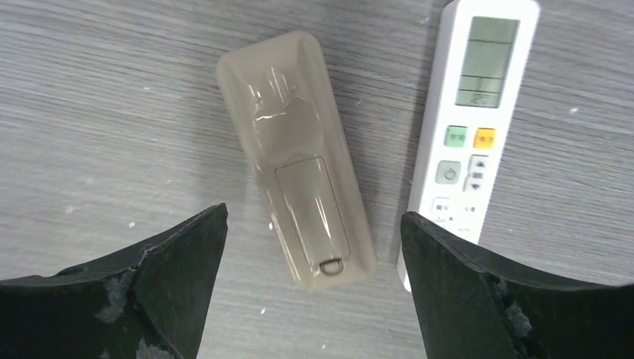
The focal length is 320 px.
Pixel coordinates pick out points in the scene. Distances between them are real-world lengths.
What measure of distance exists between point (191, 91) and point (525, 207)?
0.197 meters

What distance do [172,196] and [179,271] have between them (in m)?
0.090

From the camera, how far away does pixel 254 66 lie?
140 mm

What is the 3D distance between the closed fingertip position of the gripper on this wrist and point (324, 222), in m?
0.017

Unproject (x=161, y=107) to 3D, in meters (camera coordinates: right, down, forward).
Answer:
(-0.081, -0.037, 0.164)

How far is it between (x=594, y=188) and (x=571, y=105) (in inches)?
2.12

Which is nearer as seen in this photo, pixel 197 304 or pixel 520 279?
pixel 520 279

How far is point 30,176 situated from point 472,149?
0.232 metres

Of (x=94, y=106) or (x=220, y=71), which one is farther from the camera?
(x=94, y=106)

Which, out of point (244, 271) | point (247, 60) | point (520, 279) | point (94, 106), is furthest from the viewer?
point (244, 271)

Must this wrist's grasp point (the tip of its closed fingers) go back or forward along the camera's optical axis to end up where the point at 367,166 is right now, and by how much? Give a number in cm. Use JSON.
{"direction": "forward", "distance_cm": 2.8}

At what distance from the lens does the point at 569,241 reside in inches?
7.72

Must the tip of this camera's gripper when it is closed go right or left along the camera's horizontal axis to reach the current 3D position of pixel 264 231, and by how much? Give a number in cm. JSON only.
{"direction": "left", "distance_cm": 2.9}

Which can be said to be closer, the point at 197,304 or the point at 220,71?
the point at 197,304

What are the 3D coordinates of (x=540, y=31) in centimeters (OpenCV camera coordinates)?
(10.9, -7.3, 15.7)

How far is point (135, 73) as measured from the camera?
15.9 centimetres

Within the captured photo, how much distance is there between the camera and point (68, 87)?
0.524 ft

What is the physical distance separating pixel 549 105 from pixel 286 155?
5.52 inches

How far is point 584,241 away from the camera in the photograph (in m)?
0.196

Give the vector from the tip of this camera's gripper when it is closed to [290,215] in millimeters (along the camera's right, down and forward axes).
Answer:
(-11, 0, 12)

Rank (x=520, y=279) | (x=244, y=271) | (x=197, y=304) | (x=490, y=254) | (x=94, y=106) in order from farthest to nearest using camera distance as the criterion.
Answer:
(x=244, y=271), (x=94, y=106), (x=197, y=304), (x=490, y=254), (x=520, y=279)

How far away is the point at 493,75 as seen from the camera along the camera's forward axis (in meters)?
0.145

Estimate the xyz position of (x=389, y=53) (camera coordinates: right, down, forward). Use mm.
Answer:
(35, -63, 159)

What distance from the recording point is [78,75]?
158mm

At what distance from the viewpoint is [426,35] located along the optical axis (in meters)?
0.156

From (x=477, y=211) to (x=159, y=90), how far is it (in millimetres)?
172

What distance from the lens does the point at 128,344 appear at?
0.244 ft
